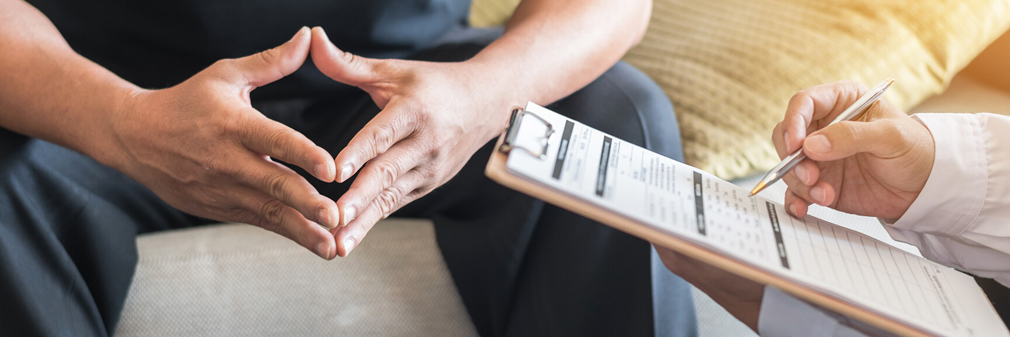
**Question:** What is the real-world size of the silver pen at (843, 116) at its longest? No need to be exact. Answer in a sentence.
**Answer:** Based on the photo, the length of the silver pen at (843, 116) is estimated at 130mm.

